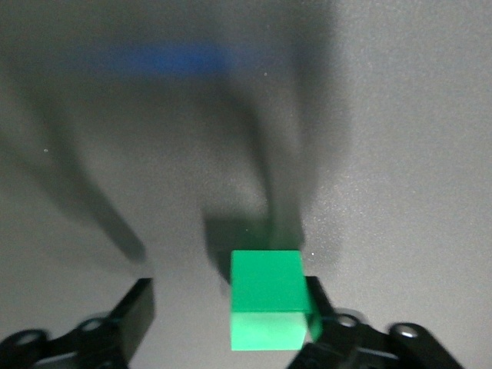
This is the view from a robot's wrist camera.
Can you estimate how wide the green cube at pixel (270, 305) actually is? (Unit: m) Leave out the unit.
0.034

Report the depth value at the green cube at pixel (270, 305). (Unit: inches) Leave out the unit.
5.0

